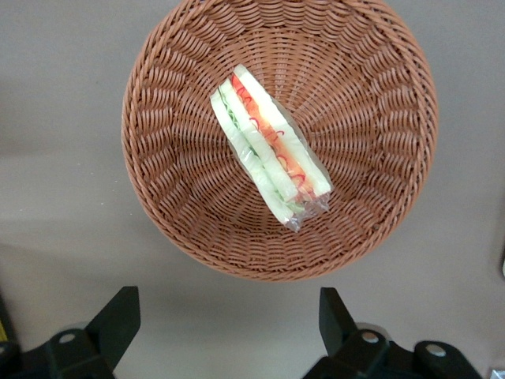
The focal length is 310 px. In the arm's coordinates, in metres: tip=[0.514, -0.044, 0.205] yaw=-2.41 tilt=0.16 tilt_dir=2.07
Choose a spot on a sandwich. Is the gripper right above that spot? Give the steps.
Sandwich: pixel (270, 150)
Spot straight below the gripper: (248, 186)
Gap right in the picture ≈ 0.022 m
Gap up in the picture ≈ 0.058 m
Picture right, in the arm's axes = (cos(yaw), sin(yaw)) = (cos(-2.41), sin(-2.41)) = (-0.744, -0.668)
Picture up, in the arm's axes = (-sin(yaw), cos(yaw)) = (0.668, -0.744)
Move = gap right × picture right + gap up × picture up = 0.022 × (-0.744, -0.668) + 0.058 × (0.668, -0.744) = (0.022, -0.058) m
New position = tip + move = (0.514, -0.044) + (0.022, -0.058) = (0.536, -0.102) m
Length of the move = √(0.022² + (-0.058)²) = 0.062 m
Lined up (within 0.02 m)? 0.062 ≥ 0.02, so no
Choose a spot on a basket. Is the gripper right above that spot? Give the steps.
Basket: pixel (372, 213)
Spot straight below the gripper: (248, 186)
Gap right in the picture ≈ 0.132 m
Gap up in the picture ≈ -0.023 m
Picture right, in the arm's axes = (cos(yaw), sin(yaw)) = (cos(-2.41), sin(-2.41)) = (-0.744, -0.668)
Picture up, in the arm's axes = (-sin(yaw), cos(yaw)) = (0.668, -0.744)
Move = gap right × picture right + gap up × picture up = 0.132 × (-0.744, -0.668) + (-0.023) × (0.668, -0.744) = (-0.114, -0.071) m
New position = tip + move = (0.514, -0.044) + (-0.114, -0.071) = (0.400, -0.115) m
Length of the move = √((-0.114)² + (-0.071)²) = 0.134 m
Lined up (within 0.02 m)? 0.134 ≥ 0.02, so no
